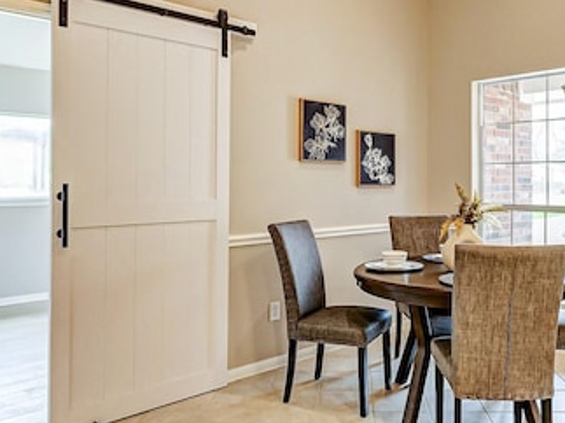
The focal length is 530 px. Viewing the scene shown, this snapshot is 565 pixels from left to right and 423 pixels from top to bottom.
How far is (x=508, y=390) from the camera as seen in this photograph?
6.90ft

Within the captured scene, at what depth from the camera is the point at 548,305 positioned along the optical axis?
2035 millimetres

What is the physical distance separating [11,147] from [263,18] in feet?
11.7

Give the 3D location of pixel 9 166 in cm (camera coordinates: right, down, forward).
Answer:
(-271, -48, 578)

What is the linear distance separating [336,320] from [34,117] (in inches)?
171

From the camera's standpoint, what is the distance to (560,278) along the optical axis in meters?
2.00

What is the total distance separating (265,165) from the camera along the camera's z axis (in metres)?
3.51

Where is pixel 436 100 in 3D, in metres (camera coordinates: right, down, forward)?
(1.37, -0.99, 4.46)

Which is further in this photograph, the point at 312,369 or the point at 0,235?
the point at 0,235

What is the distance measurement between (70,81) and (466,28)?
3102 millimetres

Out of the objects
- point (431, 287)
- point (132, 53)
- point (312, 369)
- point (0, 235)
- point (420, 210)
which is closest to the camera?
point (431, 287)

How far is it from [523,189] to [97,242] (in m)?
3.11

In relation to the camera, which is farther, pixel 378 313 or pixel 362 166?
pixel 362 166

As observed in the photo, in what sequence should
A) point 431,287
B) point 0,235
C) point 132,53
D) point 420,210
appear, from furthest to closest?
1. point 0,235
2. point 420,210
3. point 132,53
4. point 431,287

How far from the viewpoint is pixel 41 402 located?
10.8 ft

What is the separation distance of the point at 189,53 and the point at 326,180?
1325 mm

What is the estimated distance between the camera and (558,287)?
2006 mm

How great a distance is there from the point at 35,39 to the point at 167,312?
2993 mm

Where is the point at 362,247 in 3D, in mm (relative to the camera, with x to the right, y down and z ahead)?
(646, 274, 4098)

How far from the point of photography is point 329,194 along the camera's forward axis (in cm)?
386

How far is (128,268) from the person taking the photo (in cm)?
295

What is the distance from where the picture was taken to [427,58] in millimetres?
4493

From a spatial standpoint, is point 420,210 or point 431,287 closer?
point 431,287
